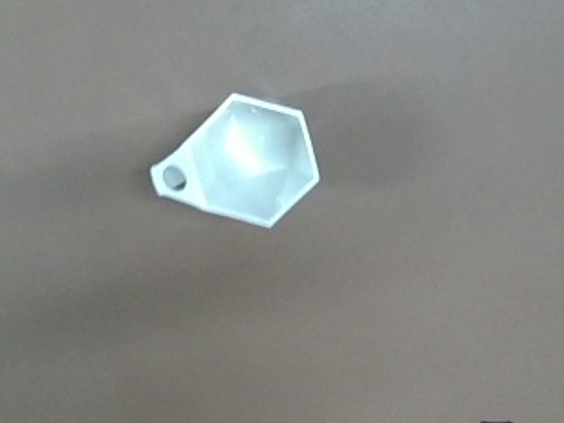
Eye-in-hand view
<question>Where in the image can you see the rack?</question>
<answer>rack not found</answer>
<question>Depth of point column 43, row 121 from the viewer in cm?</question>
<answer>approx. 54.3 cm</answer>
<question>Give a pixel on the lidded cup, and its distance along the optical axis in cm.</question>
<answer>not in the image</answer>
